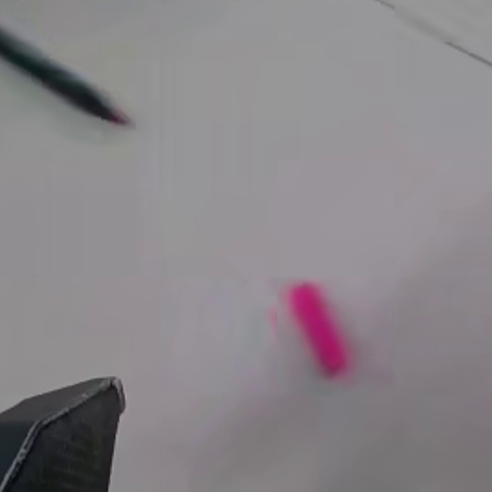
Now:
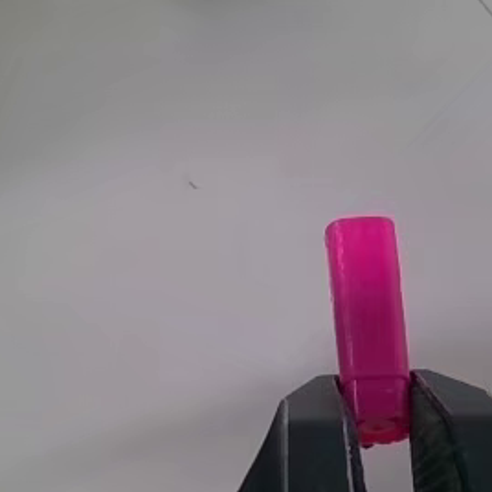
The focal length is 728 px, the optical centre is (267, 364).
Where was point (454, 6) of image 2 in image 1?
out of view
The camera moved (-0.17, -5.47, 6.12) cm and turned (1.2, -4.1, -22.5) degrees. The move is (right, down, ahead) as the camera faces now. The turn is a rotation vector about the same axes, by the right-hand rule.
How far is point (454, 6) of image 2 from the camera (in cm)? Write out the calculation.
Same point in image 1: out of view, so can't triangulate
Depth ≈ 28.1 cm
